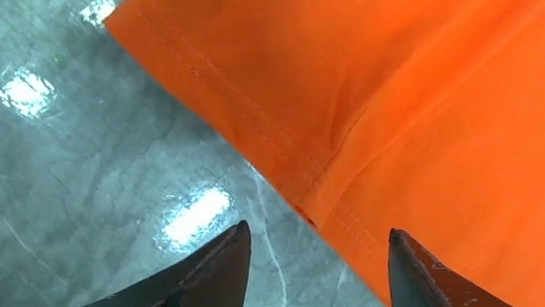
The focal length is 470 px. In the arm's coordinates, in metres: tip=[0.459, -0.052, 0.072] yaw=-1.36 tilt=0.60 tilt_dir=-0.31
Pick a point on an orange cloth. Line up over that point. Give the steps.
Orange cloth: pixel (478, 74)
Spot straight below the gripper: (282, 182)
Gap right in the image ~ 0.092 m
Gap up in the image ~ 0.042 m
Image right, in the arm's axes = (cos(yaw), sin(yaw)) = (cos(-1.36), sin(-1.36)) = (0.209, -0.978)
Image up, in the arm's axes = (-sin(yaw), cos(yaw)) = (0.978, 0.209)
Move = gap right * image right + gap up * image up = 0.092 * (0.209, -0.978) + 0.042 * (0.978, 0.209) = (0.060, -0.081) m
Goal = tip + move = (0.459, -0.052) + (0.060, -0.081) = (0.519, -0.133) m
Distance to move = sqrt(0.060**2 + (-0.081)**2) = 0.101 m
Lined up before moving (within 0.02 m)? 0.101 >= 0.02, so no
